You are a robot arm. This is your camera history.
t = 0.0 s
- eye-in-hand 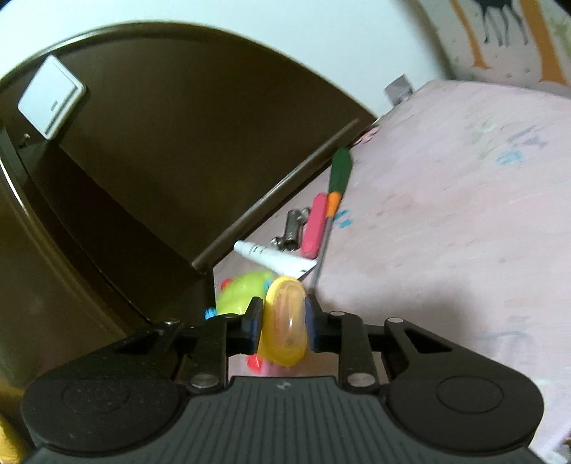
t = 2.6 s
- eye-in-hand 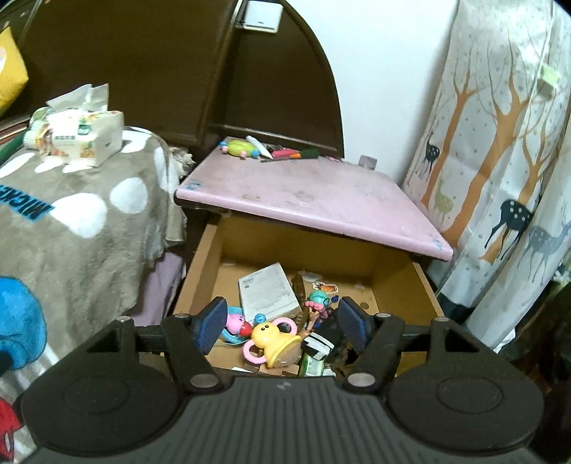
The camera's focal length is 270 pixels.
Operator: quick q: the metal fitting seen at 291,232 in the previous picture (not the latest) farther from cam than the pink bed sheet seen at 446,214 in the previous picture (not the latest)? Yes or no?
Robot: yes
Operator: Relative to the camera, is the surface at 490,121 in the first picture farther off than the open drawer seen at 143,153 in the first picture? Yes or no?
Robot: no
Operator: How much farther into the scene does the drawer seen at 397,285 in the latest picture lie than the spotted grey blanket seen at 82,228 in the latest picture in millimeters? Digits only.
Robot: 234
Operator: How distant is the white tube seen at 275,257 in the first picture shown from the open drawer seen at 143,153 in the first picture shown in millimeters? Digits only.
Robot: 200
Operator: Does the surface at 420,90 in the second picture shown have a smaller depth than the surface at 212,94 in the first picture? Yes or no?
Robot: no
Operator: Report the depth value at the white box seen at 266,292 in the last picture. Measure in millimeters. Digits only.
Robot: 438
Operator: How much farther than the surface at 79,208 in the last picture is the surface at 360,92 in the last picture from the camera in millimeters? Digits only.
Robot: 371
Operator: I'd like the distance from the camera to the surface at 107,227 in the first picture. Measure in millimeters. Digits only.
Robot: 249
